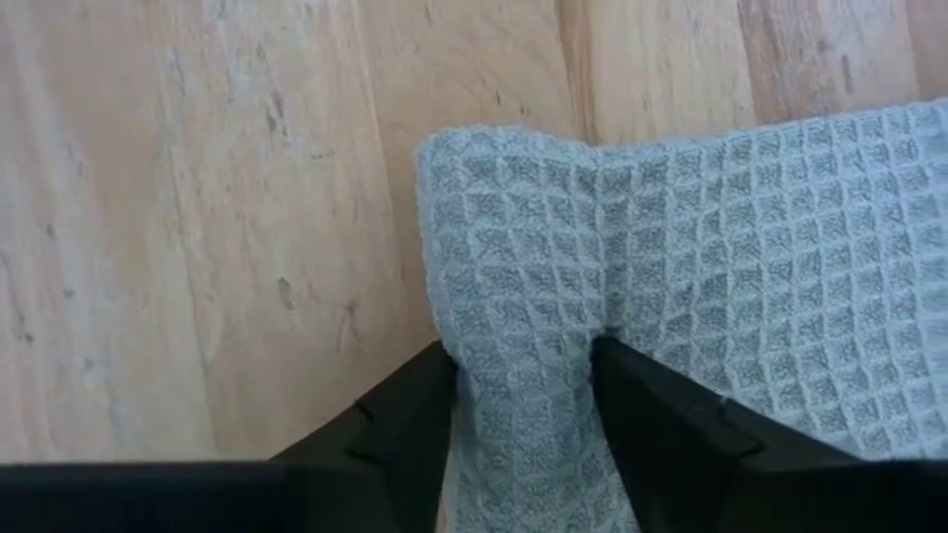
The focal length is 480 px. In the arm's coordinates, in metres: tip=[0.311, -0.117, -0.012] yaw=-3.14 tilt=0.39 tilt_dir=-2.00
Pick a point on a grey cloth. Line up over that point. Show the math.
Grey cloth: at (742, 246)
Going straight down, the gripper lands at: (522, 355)
Gap right in the picture ≈ 0.044 m
Gap up in the picture ≈ 0.024 m
Picture right, in the arm's axes = (cos(yaw), sin(yaw)) = (cos(-3.14), sin(-3.14)) = (-1.000, -0.002)
Picture up, in the arm's axes = (-sin(yaw), cos(yaw)) = (0.002, -1.000)
Move = gap right × picture right + gap up × picture up = 0.044 × (-1.000, -0.002) + 0.024 × (0.002, -1.000) = (-0.044, -0.024) m
New position = tip + move = (0.311, -0.117) + (-0.044, -0.024) = (0.267, -0.141) m
Length of the move = √((-0.044)² + (-0.024)²) = 0.050 m
Lined up before moving (within 0.02 m)? 0.050 ≥ 0.02, so no
